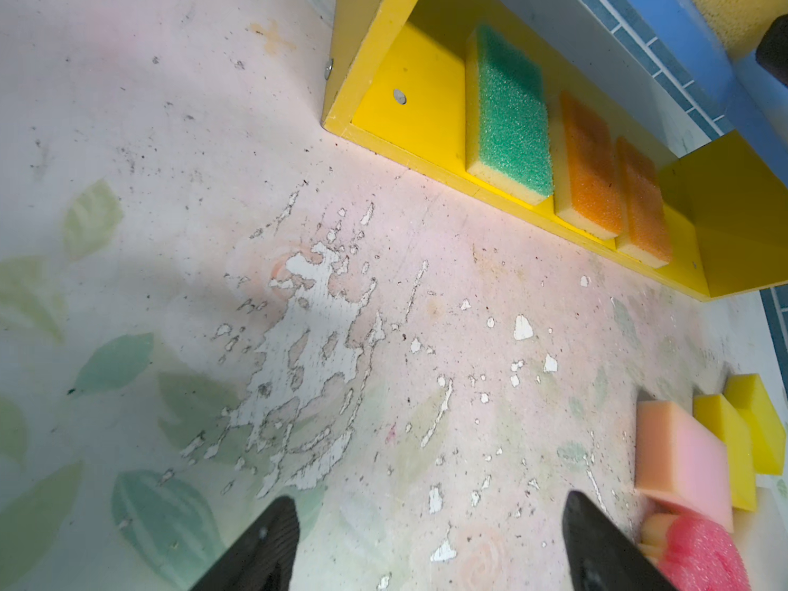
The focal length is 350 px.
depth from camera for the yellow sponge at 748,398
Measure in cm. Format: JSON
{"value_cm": 41.2}

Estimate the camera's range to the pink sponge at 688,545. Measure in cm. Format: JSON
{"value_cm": 25.8}

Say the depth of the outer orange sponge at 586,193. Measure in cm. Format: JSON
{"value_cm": 29.3}

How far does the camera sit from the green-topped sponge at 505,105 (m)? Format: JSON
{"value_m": 0.256}

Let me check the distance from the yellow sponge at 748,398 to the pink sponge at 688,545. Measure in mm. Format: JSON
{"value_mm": 246}

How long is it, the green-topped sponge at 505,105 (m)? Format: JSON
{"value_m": 0.116}

